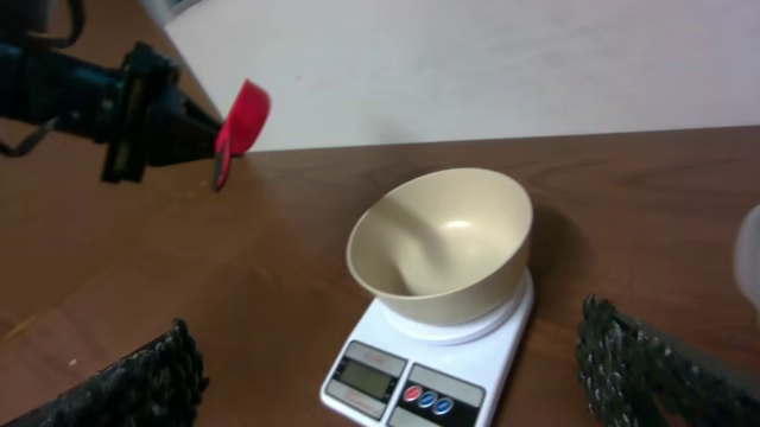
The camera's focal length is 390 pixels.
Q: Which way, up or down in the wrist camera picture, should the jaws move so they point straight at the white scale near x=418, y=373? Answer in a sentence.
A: In the camera picture, the vertical way to aim at the white scale is down.
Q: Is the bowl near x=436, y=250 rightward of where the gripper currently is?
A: yes
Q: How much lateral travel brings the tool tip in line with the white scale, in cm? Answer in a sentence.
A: The lateral move that lines the hand up with the white scale is 3.5 centimeters to the right.
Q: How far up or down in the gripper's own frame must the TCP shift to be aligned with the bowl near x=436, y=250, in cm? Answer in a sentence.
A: The gripper's vertical error to the bowl near x=436, y=250, expressed in its own frame, is 13.5 centimeters down.
